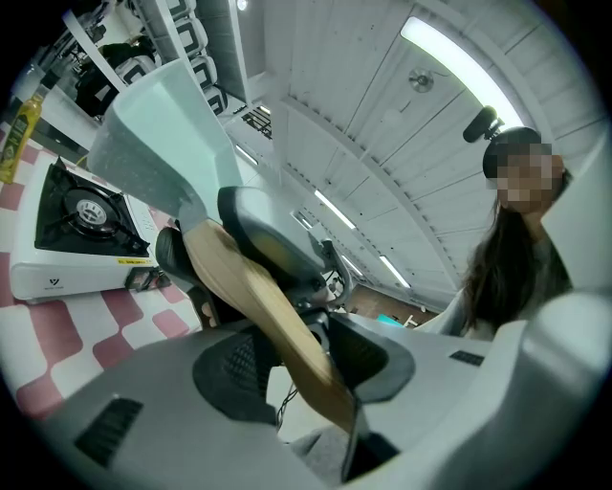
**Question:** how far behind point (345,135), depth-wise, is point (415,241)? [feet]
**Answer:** 1.9 feet

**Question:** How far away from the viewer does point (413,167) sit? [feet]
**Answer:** 4.7 feet

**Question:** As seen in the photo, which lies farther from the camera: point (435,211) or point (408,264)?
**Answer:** Point (408,264)

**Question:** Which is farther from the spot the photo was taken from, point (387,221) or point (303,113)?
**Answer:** Point (387,221)

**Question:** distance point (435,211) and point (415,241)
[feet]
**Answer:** 2.8 feet

